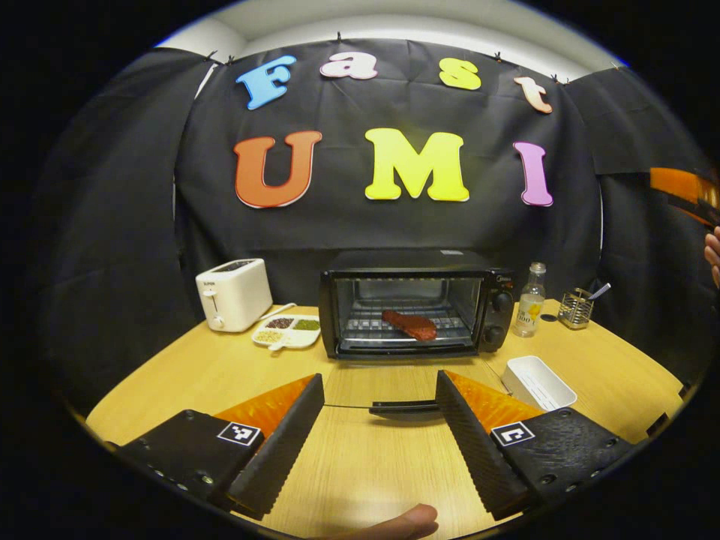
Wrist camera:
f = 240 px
Straight-line distance, the door at pixel (405, 407) to the spot at (571, 272): 86.3 cm.
Between the door at pixel (405, 407) and the spot at (479, 214), the one closer to the camera is the door at pixel (405, 407).
Seen from the camera, the spot at (306, 427) lies at a depth of 9.6 cm.
The distance between the lens and the spot at (470, 217) is 66.5 cm.
